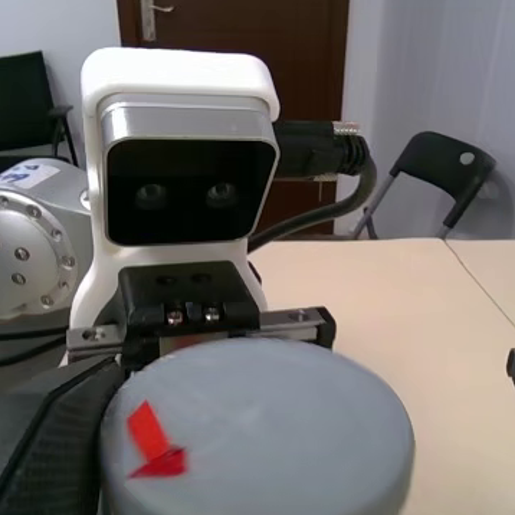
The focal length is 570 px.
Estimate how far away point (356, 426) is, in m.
0.08
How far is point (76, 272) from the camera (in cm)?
23.8
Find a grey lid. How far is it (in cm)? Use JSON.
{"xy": [295, 436], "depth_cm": 8.1}
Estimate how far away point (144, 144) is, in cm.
12.2
